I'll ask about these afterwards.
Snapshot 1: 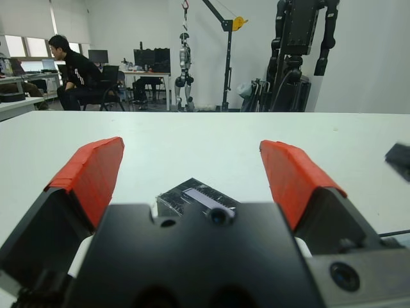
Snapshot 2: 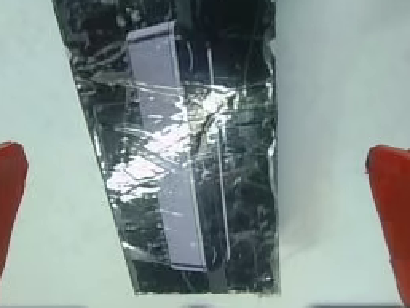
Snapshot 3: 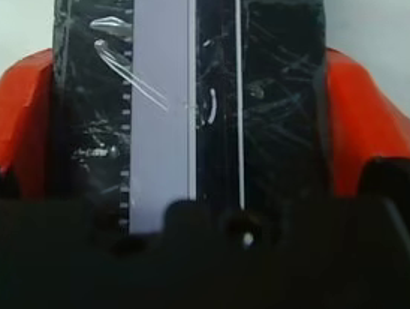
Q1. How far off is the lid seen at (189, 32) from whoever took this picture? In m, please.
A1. 0.10

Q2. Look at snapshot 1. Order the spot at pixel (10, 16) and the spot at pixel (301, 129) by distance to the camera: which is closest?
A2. spot at pixel (301, 129)

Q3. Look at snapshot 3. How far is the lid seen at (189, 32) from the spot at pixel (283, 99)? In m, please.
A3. 0.03

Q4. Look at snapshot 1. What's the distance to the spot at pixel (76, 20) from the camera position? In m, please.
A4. 3.79

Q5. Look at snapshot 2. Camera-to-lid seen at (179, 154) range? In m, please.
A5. 0.16

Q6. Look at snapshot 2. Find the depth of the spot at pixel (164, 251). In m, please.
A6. 0.18

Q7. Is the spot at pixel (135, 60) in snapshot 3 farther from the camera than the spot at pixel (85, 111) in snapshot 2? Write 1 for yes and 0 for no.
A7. 0

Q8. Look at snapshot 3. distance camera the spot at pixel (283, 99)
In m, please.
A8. 0.10

